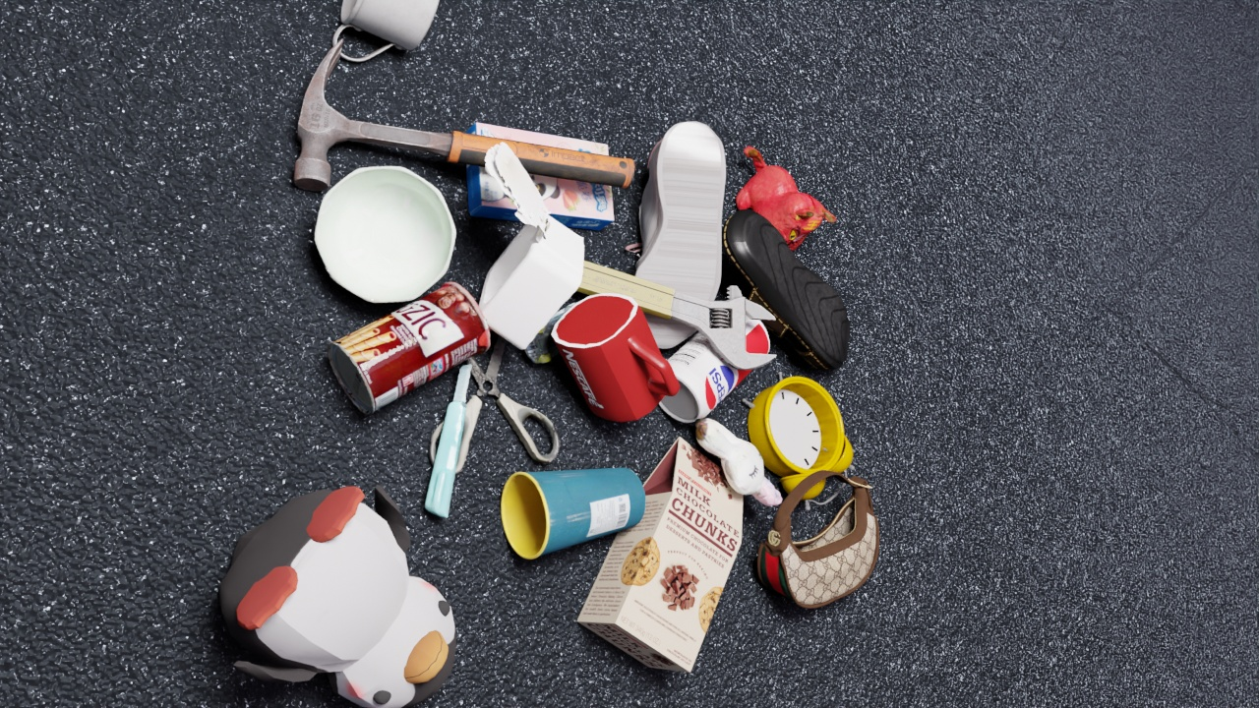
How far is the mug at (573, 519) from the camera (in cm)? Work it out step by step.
Edges: (501, 517), (645, 510)
Physical size ≈ 13.5 cm
Size in pixels = √((645 − 501)² + (517 − 510)²) = 144 px
Focal length ≈ 900 px
Depth = focal length × physical size ÷ size in pixels = 900 × 13.5 ÷ 144 = 84.4 cm
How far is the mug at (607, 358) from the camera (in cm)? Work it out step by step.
Edges: (582, 299), (644, 416)
Physical size ≈ 12.7 cm
Size in pixels = √((644 − 582)² + (416 − 299)²) = 132 px
Depth = focal length × physical size ÷ size in pixels = 900 × 12.7 ÷ 132 = 86.6 cm
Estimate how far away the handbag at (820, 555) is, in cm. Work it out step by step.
Edges: (817, 471), (817, 608)
Physical size ≈ 15.0 cm
Size in pixels = 608 − 471 = 137 px
Depth = focal length × physical size ÷ size in pixels = 900 × 15.0 ÷ 137 = 98.5 cm
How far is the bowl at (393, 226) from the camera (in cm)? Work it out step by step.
Edges: (313, 234), (456, 234)
Physical size ≈ 12.5 cm
Size in pixels = 456 − 313 = 143 px
Depth = focal length × physical size ÷ size in pixels = 900 × 12.5 ÷ 143 = 78.7 cm
